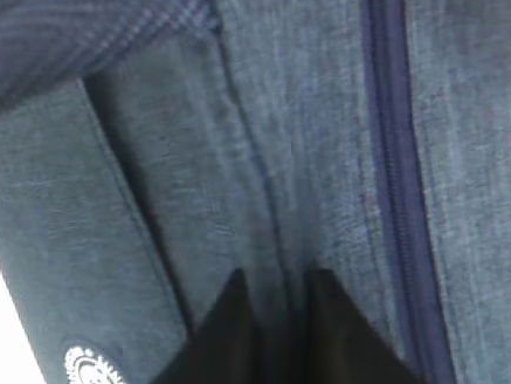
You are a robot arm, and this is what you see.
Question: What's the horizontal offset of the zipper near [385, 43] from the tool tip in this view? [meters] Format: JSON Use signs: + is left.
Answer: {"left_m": -0.019}

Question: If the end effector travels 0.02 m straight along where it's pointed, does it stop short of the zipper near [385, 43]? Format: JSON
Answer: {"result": false}

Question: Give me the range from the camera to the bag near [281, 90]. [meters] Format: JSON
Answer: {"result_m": 0.099}

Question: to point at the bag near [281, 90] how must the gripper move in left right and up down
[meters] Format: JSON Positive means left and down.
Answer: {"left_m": 0.001, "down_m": -0.049}

